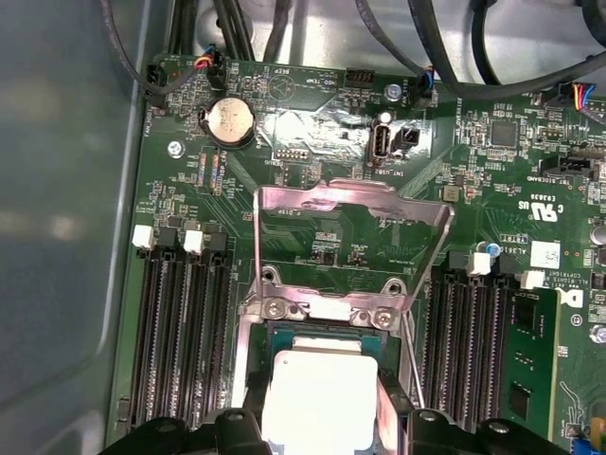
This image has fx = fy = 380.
[INFO] depth of the point at (331, 248): 17 centimetres
[INFO] Distance (the point at (561, 346), the point at (410, 152)): 11 centimetres
[INFO] closest to lens, the point at (275, 256) or the point at (62, 23): the point at (62, 23)
[INFO] the point at (389, 214) depth (from camera): 17 centimetres
[INFO] the point at (535, 365) z-depth: 14 centimetres
[INFO] spatial distance the point at (535, 365) to the point at (389, 214): 8 centimetres
